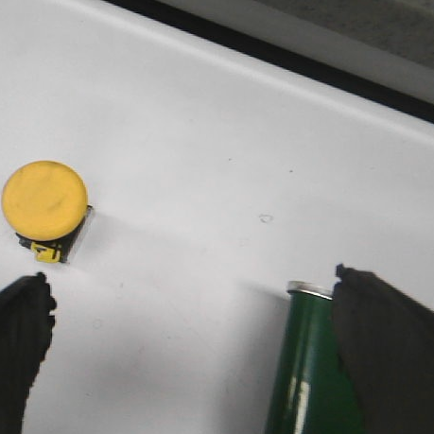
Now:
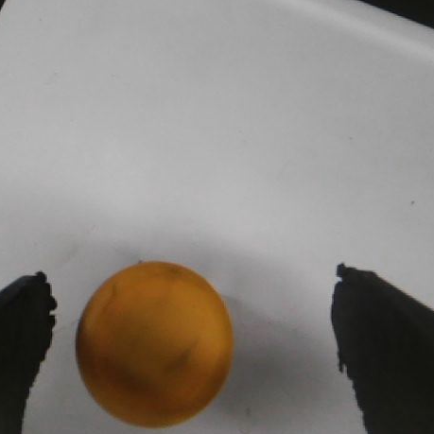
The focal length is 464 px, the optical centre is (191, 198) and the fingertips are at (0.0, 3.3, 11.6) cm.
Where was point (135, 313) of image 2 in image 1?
[33, 183]
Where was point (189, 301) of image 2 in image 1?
[62, 177]
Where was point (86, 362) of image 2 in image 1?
[6, 207]
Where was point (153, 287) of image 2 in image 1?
[43, 170]
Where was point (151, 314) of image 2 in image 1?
[42, 183]
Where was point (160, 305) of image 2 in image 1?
[46, 179]
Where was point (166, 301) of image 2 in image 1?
[50, 176]
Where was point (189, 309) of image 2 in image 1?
[62, 181]
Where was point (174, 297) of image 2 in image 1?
[54, 175]
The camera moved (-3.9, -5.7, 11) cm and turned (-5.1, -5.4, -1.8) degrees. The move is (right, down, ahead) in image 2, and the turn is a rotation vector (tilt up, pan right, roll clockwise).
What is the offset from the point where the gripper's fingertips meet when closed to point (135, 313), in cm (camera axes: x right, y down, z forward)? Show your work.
Match in image 1: (33, 183)
Lens distortion: small
Corrected for the turn = (33, 183) rotated by (5.1, 5.4, 1.8) degrees = (81, 138)
Disparity in y = 138 - 313 = -175 px
Pixels from centre = 138 - 198 = -60 px
Depth = (focal length * move down - pixels from centre * move ahead) / disparity = (464 * (-5.7) - (-60) * 11) / (-175) = (-2644.8 - (-660)) / (-175) = -1984.8 / (-175) = 11.3 cm
Right of the camera = (x - centre x) * depth / focal length = (135 - 191) * 11.3 / 464 = -1.4 cm
Down from the camera = (y - centre y) * depth / focal length = (313 - 198) * 11.3 / 464 = 2.8 cm
From the fingertips = (right, down, depth) - fingertips = (-1.4, 2.8, 11.3) - (0.0, 3.3, 11.6) = (-1.4, -0.5, -0.3) cm
If I closed now, would that point be between the fingertips? yes
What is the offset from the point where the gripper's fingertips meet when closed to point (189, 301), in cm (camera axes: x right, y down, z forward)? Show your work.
Match in image 1: (62, 177)
Lens distortion: small
Corrected for the turn = (62, 177) rotated by (5.1, 5.4, 1.8) degrees = (109, 133)
Disparity in y = 133 - 301 = -168 px
Pixels from centre = 133 - 198 = -65 px
Depth = (focal length * move down - pixels from centre * move ahead) / disparity = (464 * (-5.7) - (-65) * 11) / (-168) = (-2644.8 - (-715)) / (-168) = -1929.8 / (-168) = 11.5 cm
Right of the camera = (x - centre x) * depth / focal length = (189 - 191) * 11.5 / 464 = 0.0 cm
Down from the camera = (y - centre y) * depth / focal length = (301 - 198) * 11.5 / 464 = 2.6 cm
From the fingertips = (right, down, depth) - fingertips = (0.0, 2.6, 11.5) - (0.0, 3.3, 11.6) = (0.0, -0.7, -0.1) cm
If I closed now, would that point be between the fingertips? yes
